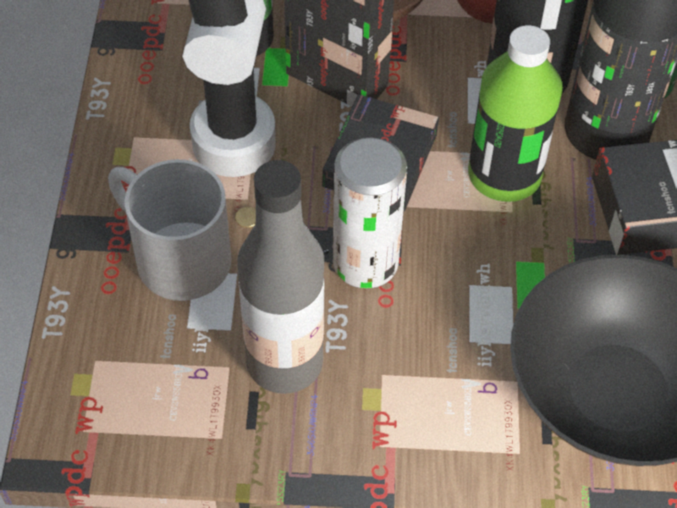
Okay, the bottle located at [281, 285] versus the bowl located at [603, 357]: which one's closer to the camera? -> The bottle.
How far off is the mug located at [174, 212] from whoever took this picture? (Unit: inches) -> 42.9 inches.
need distance the mug located at [174, 212] to the can located at [368, 212]
(Unit: inches) -> 7.4 inches.
